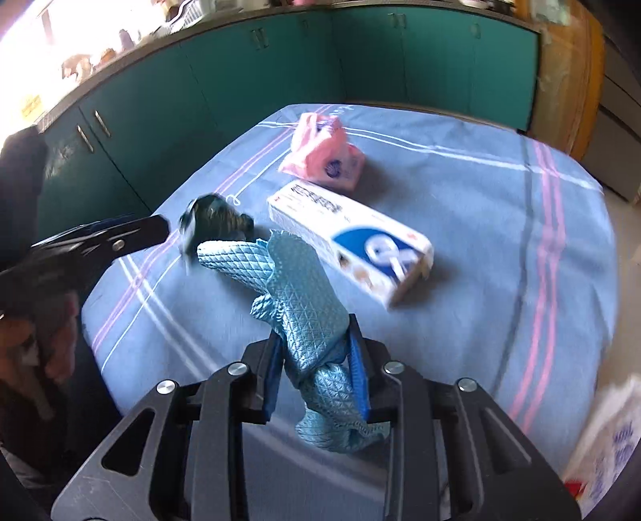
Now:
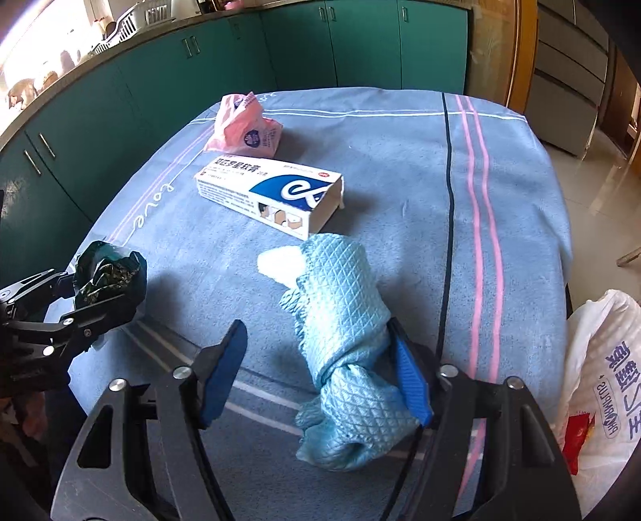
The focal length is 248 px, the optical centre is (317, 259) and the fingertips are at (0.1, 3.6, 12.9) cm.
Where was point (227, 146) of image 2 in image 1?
[307, 175]
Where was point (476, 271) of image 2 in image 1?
[529, 358]
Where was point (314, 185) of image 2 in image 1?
[402, 249]
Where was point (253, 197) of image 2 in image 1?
[334, 246]
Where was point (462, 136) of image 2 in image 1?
[541, 202]
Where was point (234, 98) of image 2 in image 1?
[316, 118]
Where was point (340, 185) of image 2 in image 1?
[430, 257]
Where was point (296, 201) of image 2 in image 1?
[382, 266]
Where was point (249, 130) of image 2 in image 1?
[331, 159]
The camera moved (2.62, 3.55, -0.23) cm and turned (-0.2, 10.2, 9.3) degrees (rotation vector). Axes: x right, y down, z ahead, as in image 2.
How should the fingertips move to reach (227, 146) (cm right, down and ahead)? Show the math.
Same point in image 1: (307, 175)
Lens distortion: too large to triangulate
Depth by eye ≈ 19.4 cm
Right of the camera ≈ -8.0 cm
Down from the camera ≈ -10.1 cm
Offset = (right, down, depth) − fingertips = (-8.0, -10.1, 19.4) − (0.1, 3.6, 12.9) = (-8.1, -13.7, 6.5) cm
Is that point where the fingertips would close? no
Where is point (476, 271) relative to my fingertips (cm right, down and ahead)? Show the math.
Same point in image 1: (529, 358)
Lens distortion: too large to triangulate
Depth by eye ≈ 13.0 cm
Right of the camera ≈ 9.9 cm
Down from the camera ≈ 0.7 cm
Offset = (right, down, depth) − fingertips = (9.9, 0.7, 13.0) − (0.1, 3.6, 12.9) = (9.8, -2.9, 0.1) cm
Is that point where the fingertips would close? no
